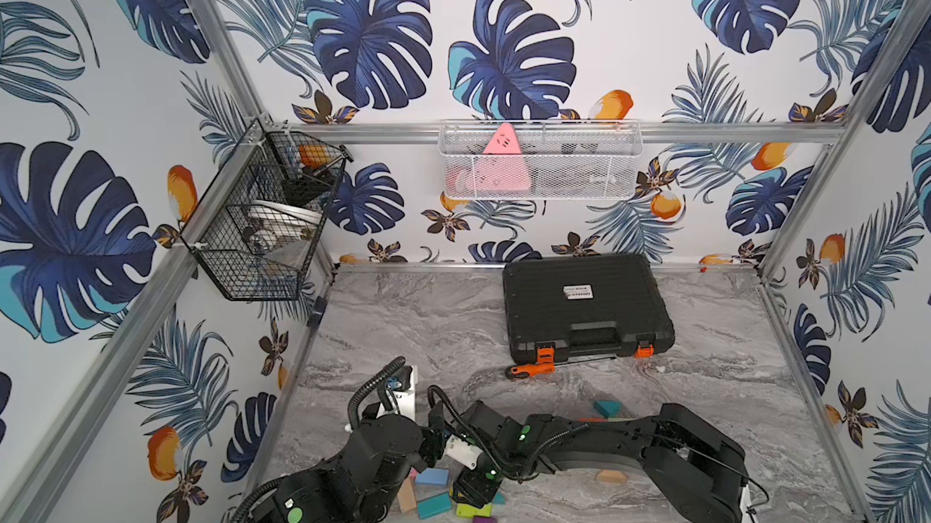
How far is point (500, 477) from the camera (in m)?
0.76
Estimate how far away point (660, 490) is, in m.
0.51
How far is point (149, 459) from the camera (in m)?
0.68
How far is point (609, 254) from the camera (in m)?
1.25
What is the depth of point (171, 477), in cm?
71.5
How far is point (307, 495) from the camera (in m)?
0.47
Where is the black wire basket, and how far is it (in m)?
(252, 235), 0.849 m
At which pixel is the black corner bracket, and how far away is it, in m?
(321, 302), 1.163 m
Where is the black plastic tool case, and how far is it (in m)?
(562, 306), 1.085 m
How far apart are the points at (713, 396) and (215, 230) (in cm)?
100.7
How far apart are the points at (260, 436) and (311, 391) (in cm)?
13.3
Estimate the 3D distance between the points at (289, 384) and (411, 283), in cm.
37.8
